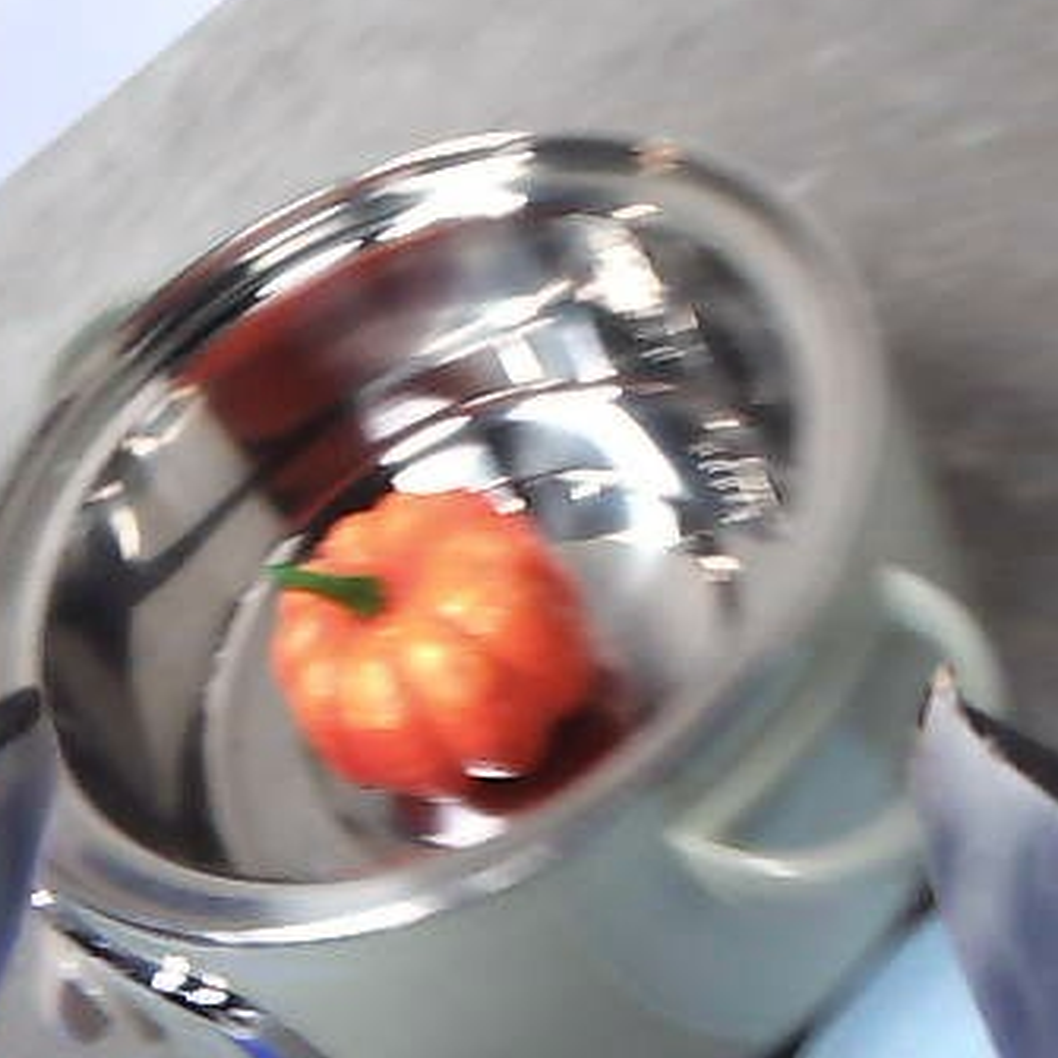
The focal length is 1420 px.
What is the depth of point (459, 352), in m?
0.429
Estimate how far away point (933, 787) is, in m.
0.122
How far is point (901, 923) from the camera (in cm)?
33.4
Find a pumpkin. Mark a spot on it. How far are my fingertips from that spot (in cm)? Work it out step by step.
Where the fingertips would meet: pixel (485, 725), depth ≈ 13.4 cm
Pumpkin: pixel (434, 639), depth ≈ 33.8 cm
Ahead = object depth - fingertip depth = 33.8 - 13.4 = 20.4 cm
Right of the fingertips ≈ -1.2 cm
Down from the fingertips ≈ 1.9 cm
Straight-line distance = √(ahead² + right² + down²) = √(20.4² + (-1.2)² + 1.9²) = 20.5 cm
